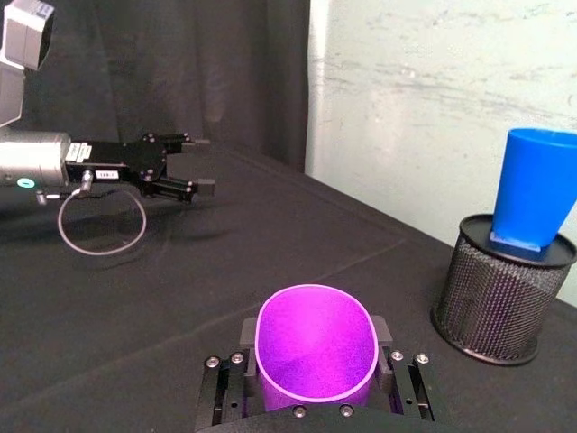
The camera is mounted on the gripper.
Query: So how far away from us is the cup at (316, 344) in this picture, in mm? Use a full sentence.
Result: Looking through the camera, the cup at (316, 344) is about 172 mm away.
Query: Tell me how far into the scene the surface at (419, 154) sits, measured from the camera. I need it in mm. Use a full sentence.
Result: By my estimate, the surface at (419, 154) is 788 mm from the camera.
Query: What distance separates the surface at (133, 20) from the camera, in mm? Use a full sentence.
Result: The surface at (133, 20) lies at roughly 707 mm from the camera.
Query: Which sits further from the lens, the surface at (428, 85) or the surface at (500, 15)? Use a full sentence.
Result: Looking at the surface at (500, 15) and the surface at (428, 85), the one further back is the surface at (428, 85).
Query: For the log: distance between the cup at (316, 344) and the surface at (133, 170), in mm? Use a full sentence.
Result: A string stretched from the cup at (316, 344) to the surface at (133, 170) would measure 283 mm.
Query: is the surface at (133, 170) closer than 700 mm to the camera
Return a boolean.
Result: True
Query: what's the real distance the surface at (133, 20) to the surface at (500, 15)
I need it in mm. Use a full sentence.
Result: Between the surface at (133, 20) and the surface at (500, 15), the distance is 680 mm.
Query: Under 200 mm from the camera, the surface at (109, 255)? Return a boolean.
Result: False
